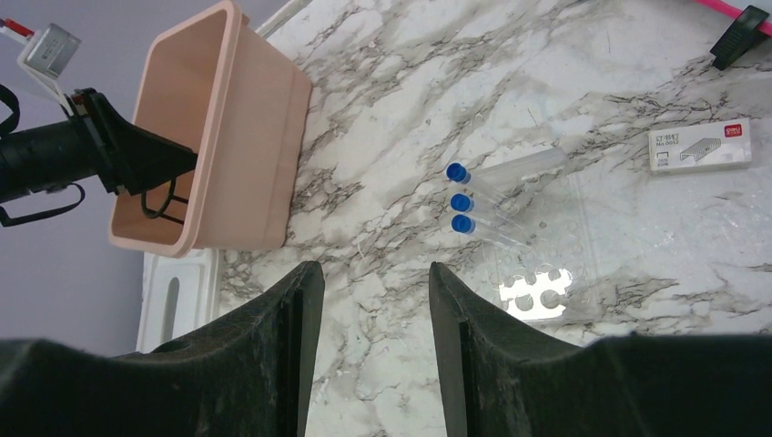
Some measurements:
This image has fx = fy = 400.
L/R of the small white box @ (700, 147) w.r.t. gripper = right
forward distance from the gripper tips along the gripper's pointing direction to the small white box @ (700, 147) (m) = 0.128
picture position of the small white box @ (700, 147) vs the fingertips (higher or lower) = higher
